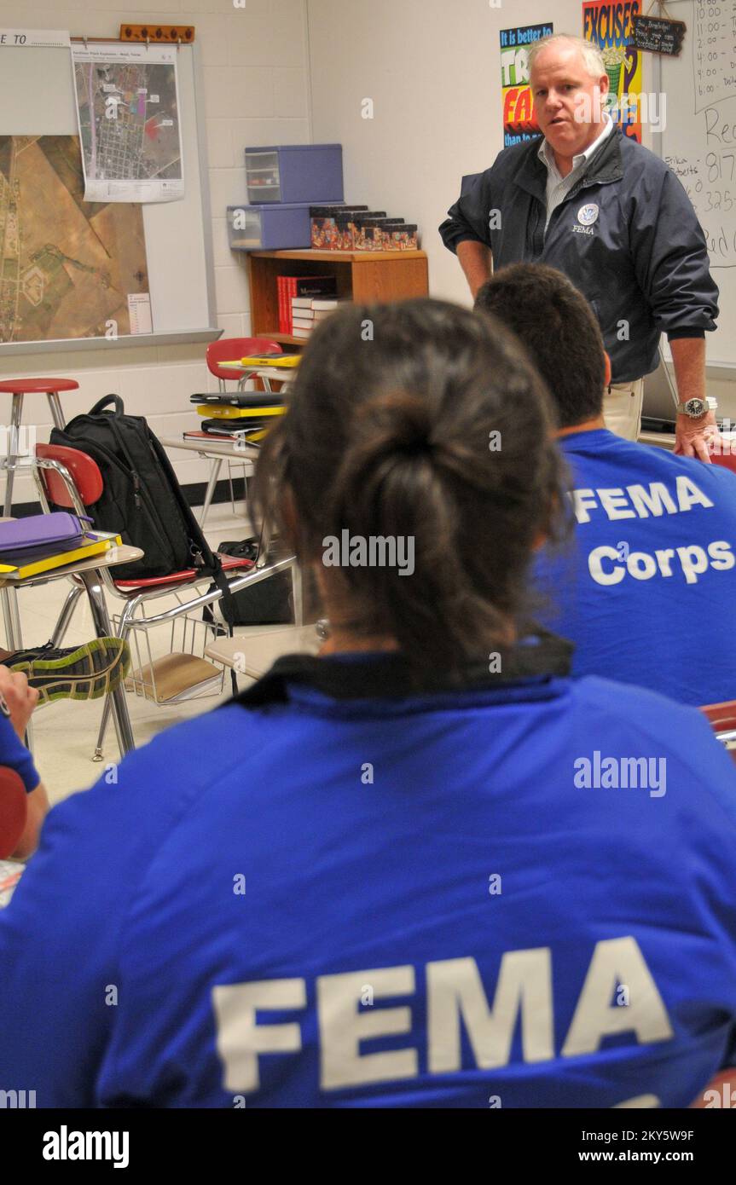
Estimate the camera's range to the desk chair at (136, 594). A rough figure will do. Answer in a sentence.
That's 13 feet.
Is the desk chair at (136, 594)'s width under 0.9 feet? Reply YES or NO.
NO
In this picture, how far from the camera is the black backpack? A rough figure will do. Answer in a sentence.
The depth is 13 feet.
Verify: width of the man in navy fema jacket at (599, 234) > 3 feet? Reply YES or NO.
NO
